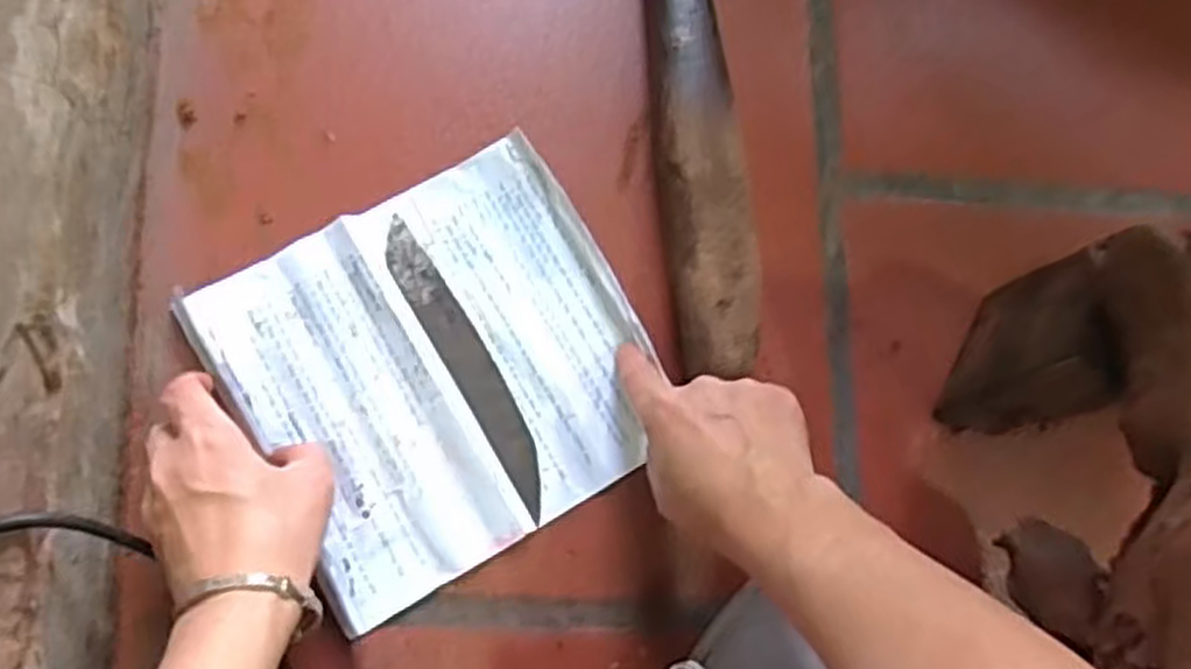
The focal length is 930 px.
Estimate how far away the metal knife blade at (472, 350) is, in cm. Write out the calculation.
Edge pixels: (389, 226), (541, 488)
Actual size: about 17.3 cm
Size in pixels = sqrt((541 - 389)^2 + (488 - 226)^2) = 303 px
Distance from the camera = focal length * actual size / size in pixels = 930 * 17.3 / 303 = 53.1 cm
